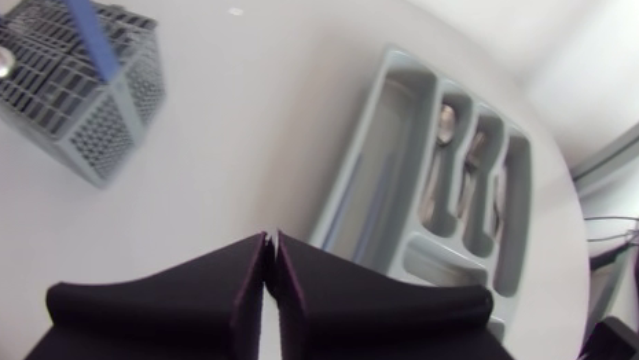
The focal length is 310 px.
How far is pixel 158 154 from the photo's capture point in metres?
0.31

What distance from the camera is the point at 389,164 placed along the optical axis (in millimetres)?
388

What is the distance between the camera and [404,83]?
1.431 feet

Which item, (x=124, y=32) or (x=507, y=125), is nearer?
(x=124, y=32)

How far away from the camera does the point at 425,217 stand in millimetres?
369

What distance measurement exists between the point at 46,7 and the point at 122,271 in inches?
12.02

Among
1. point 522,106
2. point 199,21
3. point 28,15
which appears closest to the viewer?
point 28,15

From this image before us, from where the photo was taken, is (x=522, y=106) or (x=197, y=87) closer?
(x=197, y=87)

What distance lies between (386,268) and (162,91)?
0.31 metres

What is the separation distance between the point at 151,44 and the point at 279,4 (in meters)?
0.29

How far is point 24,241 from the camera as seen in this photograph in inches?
8.71

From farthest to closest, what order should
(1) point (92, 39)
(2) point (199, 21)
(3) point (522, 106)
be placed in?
(3) point (522, 106), (2) point (199, 21), (1) point (92, 39)

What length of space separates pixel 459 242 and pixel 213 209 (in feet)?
0.88

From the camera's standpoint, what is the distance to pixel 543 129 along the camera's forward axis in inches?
22.06

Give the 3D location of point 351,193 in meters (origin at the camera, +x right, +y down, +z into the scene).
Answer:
(0.036, 0.015, 0.358)

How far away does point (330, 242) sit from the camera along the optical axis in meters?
0.33

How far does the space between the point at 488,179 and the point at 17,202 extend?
60.7 cm

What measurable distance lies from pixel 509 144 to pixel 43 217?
0.64m

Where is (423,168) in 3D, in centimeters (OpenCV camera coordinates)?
(11.7, -1.2, 33.7)

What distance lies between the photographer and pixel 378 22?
1.682 feet

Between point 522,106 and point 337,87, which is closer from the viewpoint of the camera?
point 337,87

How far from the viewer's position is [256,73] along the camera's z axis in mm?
387

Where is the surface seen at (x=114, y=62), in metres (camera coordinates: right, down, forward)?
(-0.158, -0.091, 0.193)
